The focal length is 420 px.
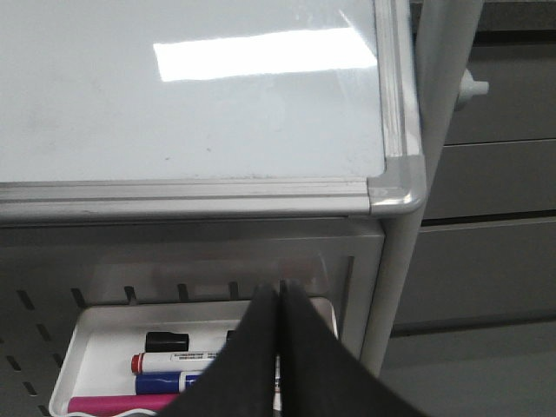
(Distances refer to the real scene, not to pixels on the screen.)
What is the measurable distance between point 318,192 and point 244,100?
2.67 inches

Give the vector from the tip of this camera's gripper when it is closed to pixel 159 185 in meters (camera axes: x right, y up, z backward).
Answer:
(-0.066, 0.039, -0.110)

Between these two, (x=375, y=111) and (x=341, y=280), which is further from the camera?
(x=341, y=280)

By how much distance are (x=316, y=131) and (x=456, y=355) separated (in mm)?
918

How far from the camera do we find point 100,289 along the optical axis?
332 mm

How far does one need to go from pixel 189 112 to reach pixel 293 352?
0.184m

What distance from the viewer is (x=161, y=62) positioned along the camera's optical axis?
244 millimetres

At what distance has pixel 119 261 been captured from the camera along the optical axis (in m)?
0.306

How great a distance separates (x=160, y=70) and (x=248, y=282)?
0.177 meters

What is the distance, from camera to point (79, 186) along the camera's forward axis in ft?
0.742

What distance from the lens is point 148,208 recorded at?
0.734 feet

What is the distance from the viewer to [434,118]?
23.2cm

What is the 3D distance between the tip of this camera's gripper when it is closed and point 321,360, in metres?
0.041

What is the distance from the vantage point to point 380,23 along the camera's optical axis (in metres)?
0.243

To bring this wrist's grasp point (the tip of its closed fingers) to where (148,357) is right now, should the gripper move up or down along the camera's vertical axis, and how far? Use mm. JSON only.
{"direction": "down", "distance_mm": 87}

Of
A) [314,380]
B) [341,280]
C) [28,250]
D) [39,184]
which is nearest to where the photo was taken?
[314,380]

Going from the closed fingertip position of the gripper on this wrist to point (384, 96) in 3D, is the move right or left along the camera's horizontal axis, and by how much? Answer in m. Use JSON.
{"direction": "right", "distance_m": 0.057}

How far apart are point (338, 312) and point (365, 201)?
162 millimetres

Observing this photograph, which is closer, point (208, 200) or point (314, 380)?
point (314, 380)

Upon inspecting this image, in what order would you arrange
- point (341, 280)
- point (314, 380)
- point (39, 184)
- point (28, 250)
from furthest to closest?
1. point (341, 280)
2. point (28, 250)
3. point (39, 184)
4. point (314, 380)

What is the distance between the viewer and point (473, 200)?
68.8 centimetres

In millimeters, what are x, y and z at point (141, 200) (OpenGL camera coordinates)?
(-74, 0, -225)

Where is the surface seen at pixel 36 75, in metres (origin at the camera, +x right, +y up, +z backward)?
(-0.136, 0.069, -0.239)

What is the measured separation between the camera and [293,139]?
236 millimetres

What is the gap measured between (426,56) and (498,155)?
0.474 meters

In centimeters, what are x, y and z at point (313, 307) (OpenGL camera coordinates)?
(0.7, -2.5, -9.7)

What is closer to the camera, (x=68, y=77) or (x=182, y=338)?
(x=68, y=77)
